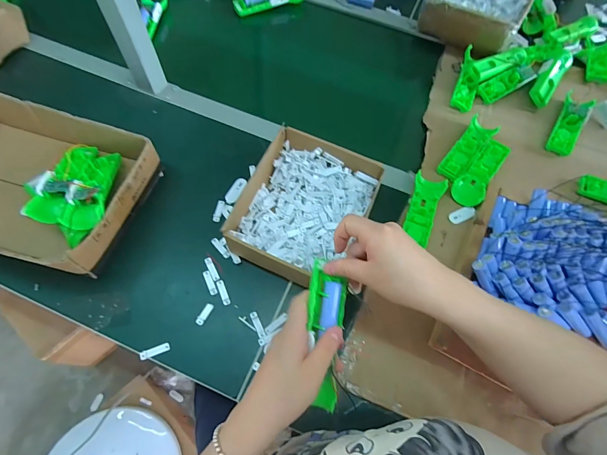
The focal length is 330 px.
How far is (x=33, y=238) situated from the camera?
1.781ft

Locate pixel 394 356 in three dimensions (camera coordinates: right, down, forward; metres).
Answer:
(0.126, 0.178, 0.450)

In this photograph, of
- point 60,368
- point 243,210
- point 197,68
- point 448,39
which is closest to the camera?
point 243,210

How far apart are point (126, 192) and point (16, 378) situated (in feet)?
3.508

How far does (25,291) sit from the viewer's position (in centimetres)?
45.1

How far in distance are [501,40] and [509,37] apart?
1.5 cm

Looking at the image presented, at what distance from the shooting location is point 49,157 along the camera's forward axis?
58.4 cm

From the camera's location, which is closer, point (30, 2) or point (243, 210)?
point (243, 210)

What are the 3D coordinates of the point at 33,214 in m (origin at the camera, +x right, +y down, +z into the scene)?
(-0.358, -0.017, 0.432)

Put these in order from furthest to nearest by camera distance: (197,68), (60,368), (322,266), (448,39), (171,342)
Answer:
(60,368), (197,68), (448,39), (171,342), (322,266)

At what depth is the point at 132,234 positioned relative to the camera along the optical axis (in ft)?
1.629

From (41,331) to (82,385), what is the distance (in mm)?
289

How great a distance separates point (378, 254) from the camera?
316 mm

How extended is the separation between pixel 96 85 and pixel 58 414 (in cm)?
98.5

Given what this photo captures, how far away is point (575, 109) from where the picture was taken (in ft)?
2.087

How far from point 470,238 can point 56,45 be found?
0.873 meters

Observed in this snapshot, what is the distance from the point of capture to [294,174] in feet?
1.764

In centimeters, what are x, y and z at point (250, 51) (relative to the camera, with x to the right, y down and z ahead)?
(-15.5, -51.1, 94.9)

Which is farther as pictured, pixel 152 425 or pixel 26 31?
pixel 152 425

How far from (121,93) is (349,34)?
543 mm

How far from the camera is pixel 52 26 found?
0.835m

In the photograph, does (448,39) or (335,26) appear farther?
(335,26)

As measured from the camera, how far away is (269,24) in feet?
2.674
